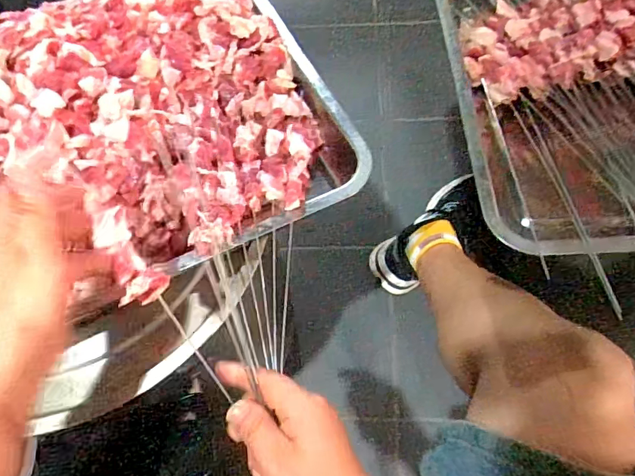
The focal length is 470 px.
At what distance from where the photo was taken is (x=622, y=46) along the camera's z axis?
0.45m

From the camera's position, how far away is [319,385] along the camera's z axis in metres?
0.77

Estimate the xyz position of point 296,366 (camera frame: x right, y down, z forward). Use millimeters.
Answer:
(-34, 214, 783)

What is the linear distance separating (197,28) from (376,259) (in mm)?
464

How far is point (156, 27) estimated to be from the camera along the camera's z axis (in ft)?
1.54

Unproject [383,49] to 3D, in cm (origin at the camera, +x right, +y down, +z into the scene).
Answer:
(15.7, -45.0, 111.9)

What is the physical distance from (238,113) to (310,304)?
424 millimetres

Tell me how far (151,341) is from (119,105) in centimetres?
20.9

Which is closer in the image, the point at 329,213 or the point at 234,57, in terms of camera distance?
the point at 234,57

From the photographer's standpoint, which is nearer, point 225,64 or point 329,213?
point 225,64

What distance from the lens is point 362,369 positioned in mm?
782

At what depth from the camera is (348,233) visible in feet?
2.79

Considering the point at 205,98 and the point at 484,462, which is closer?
the point at 484,462

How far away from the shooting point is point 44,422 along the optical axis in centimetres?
37.1

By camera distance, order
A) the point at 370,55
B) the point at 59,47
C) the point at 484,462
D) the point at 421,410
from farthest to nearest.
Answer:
the point at 370,55 > the point at 421,410 > the point at 59,47 > the point at 484,462

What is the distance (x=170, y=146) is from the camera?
0.43 metres

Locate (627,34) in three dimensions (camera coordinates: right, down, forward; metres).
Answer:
(0.293, -0.193, 0.444)

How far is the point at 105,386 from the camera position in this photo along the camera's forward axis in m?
0.40

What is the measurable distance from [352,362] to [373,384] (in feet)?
0.16

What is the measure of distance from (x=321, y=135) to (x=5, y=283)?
11.95 inches

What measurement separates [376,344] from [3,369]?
61.1 centimetres

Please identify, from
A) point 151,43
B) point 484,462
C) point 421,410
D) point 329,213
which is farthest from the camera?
point 329,213

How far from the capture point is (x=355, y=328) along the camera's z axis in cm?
80.5
